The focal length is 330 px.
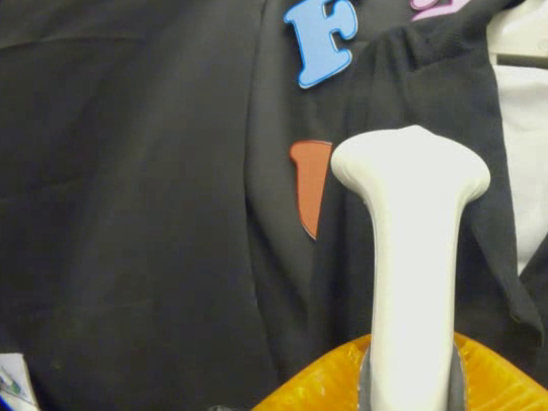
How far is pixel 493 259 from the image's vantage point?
7.47 inches

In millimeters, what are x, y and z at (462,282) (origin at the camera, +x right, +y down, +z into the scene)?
(147, 74, 224)

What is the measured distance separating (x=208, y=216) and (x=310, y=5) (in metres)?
0.76

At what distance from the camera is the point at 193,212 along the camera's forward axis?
0.87 m

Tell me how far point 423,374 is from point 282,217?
82.1 centimetres

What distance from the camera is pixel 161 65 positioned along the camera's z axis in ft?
2.42

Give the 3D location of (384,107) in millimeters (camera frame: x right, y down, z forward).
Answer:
(91, -100, 264)

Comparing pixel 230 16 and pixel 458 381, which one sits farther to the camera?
pixel 230 16

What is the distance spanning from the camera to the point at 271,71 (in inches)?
35.90

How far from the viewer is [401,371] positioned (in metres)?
0.09

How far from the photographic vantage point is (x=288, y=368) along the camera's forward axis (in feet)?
3.51

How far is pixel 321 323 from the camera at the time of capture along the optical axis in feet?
1.20

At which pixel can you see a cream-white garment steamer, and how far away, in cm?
(410,263), 11.6 cm

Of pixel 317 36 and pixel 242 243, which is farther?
pixel 242 243

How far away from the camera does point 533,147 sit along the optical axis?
0.619ft

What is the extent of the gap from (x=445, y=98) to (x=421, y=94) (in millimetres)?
20

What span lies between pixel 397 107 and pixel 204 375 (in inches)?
40.92

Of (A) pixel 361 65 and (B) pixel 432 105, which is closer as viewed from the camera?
(B) pixel 432 105
